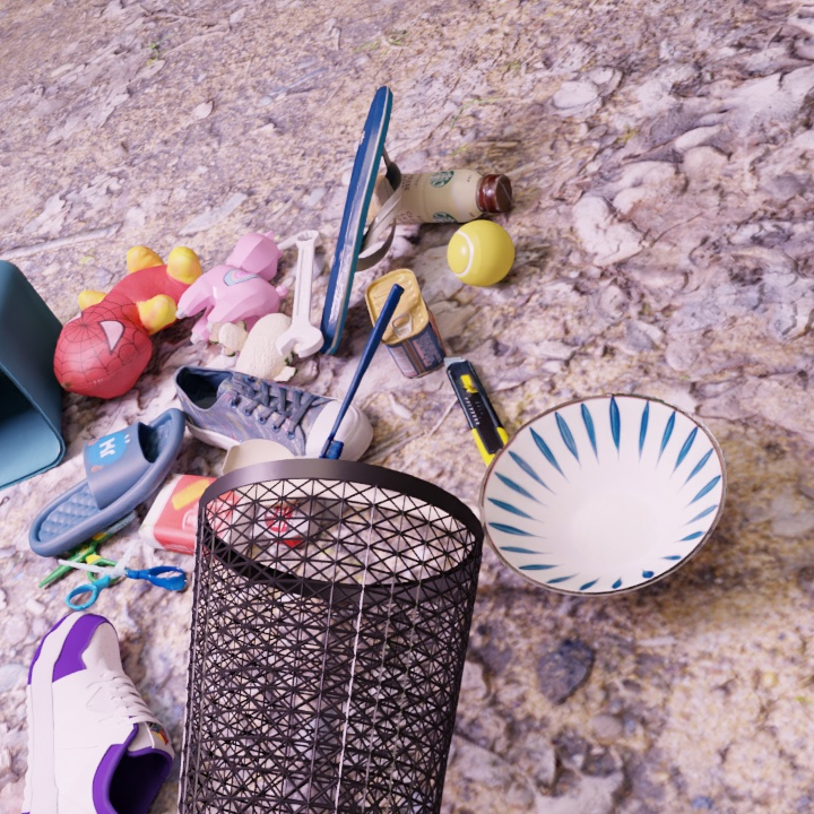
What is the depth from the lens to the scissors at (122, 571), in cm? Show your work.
Opposite edges: (64, 599), (186, 575)
True size across the line of sight ≈ 11.7 cm
Apparent size = √((186 - 64)² + (599 - 575)²) = 124 px
Focal length ≈ 1040 px
Depth = focal length · true size / apparent size = 1040 · 11.7 / 124 = 98.1 cm
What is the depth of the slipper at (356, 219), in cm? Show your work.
Opposite edges: (389, 87), (322, 349)
True size across the line of sight ≈ 27.9 cm
Apparent size = √((389 - 322)² + (349 - 87)²) = 270 px
Depth = focal length · true size / apparent size = 1040 · 27.9 / 270 = 107.5 cm
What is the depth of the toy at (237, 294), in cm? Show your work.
Opposite edges: (176, 314), (281, 253)
True size across the line of sight ≈ 13.8 cm
Apparent size = √((281 - 176)² + (314 - 253)²) = 121 px
Depth = focal length · true size / apparent size = 1040 · 13.8 / 121 = 118.6 cm
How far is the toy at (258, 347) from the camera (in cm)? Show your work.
Opposite edges: (213, 332), (286, 332)
True size across the line of sight ≈ 7.6 cm
Apparent size = 286 - 213 = 73 px
Depth = focal length · true size / apparent size = 1040 · 7.6 / 73 = 108.3 cm
